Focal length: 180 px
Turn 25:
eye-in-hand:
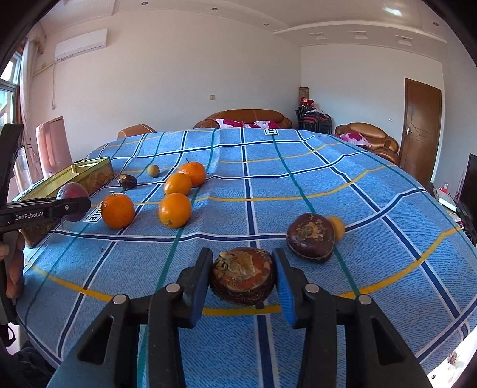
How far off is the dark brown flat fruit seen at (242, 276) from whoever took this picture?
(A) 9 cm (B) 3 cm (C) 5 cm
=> (A) 9 cm
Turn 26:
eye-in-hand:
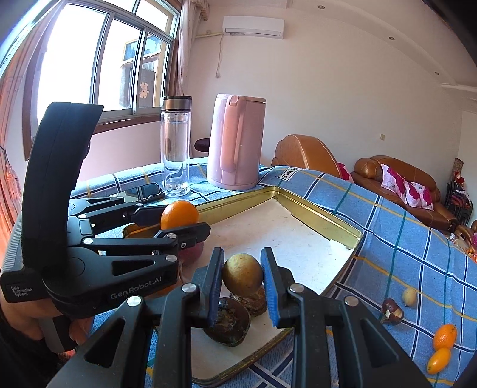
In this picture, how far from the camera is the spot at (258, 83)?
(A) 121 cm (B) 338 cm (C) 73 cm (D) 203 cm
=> (D) 203 cm
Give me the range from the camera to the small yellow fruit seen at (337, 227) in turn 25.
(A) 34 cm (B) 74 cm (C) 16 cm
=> (C) 16 cm
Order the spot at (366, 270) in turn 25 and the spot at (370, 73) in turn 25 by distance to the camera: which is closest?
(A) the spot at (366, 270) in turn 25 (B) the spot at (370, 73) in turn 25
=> (A) the spot at (366, 270) in turn 25
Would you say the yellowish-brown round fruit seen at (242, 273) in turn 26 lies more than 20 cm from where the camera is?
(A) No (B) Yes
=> (A) No
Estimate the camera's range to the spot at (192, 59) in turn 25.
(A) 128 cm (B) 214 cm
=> (B) 214 cm
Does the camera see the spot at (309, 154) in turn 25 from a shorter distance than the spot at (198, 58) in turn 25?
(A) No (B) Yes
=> (B) Yes
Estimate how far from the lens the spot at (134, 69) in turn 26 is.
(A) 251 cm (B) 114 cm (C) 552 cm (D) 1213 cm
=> (B) 114 cm
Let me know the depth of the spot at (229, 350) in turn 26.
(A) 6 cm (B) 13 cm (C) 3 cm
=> (B) 13 cm
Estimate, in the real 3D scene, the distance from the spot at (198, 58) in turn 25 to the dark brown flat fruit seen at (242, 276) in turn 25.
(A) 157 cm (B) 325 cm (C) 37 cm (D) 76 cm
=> (B) 325 cm
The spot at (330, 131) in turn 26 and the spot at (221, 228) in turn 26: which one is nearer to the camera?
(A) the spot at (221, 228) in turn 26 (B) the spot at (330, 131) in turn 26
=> (A) the spot at (221, 228) in turn 26
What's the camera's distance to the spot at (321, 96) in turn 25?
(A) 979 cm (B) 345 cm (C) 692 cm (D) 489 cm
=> (B) 345 cm
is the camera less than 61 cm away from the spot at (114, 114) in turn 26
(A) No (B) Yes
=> (A) No
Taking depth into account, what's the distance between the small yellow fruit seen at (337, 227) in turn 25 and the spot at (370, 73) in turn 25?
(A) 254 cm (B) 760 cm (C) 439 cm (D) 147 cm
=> (C) 439 cm
